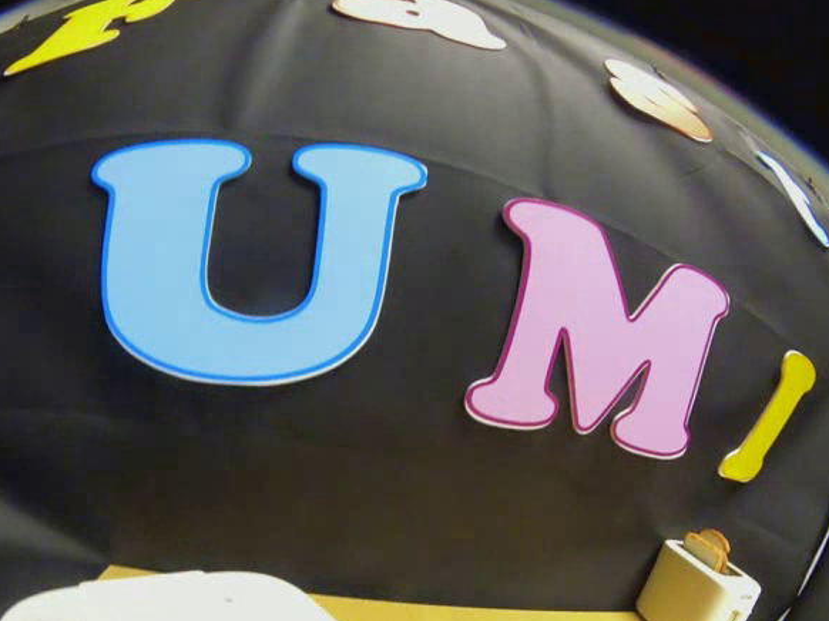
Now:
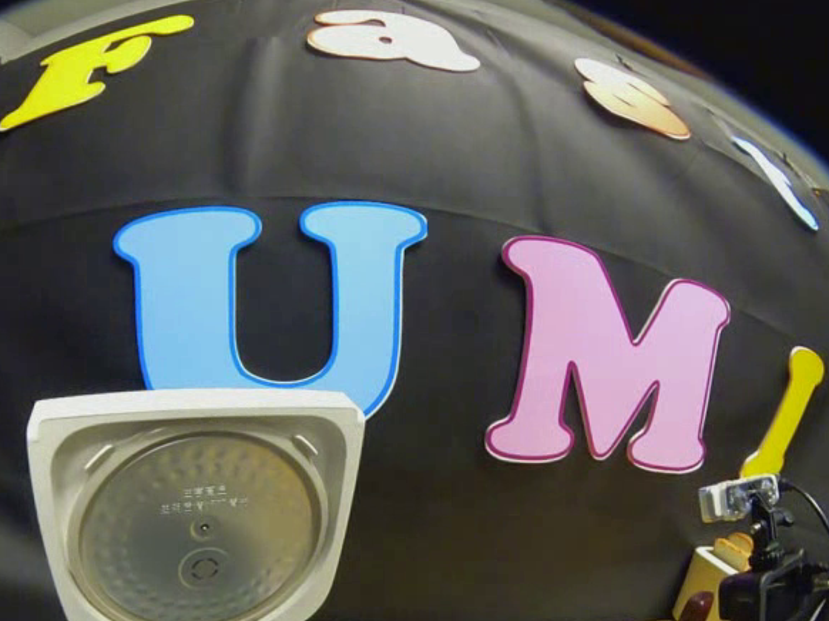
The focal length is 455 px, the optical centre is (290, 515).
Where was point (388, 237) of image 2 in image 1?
[384, 181]
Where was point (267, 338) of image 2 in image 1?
[241, 271]
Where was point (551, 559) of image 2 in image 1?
[520, 534]
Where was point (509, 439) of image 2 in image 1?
[490, 400]
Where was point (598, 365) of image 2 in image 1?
[591, 335]
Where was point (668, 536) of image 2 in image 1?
[640, 524]
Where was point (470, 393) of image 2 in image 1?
[454, 350]
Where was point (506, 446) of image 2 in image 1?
[486, 407]
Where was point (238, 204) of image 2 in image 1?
[230, 138]
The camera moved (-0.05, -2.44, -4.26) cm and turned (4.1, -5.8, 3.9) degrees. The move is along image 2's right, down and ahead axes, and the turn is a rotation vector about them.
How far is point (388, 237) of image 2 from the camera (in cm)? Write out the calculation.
In image 1: (384, 181)
Lens distortion: too large to triangulate
Estimated depth: about 37.9 cm
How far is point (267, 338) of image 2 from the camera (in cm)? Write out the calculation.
In image 1: (241, 271)
Lens distortion: too large to triangulate
Estimated depth: about 44.8 cm
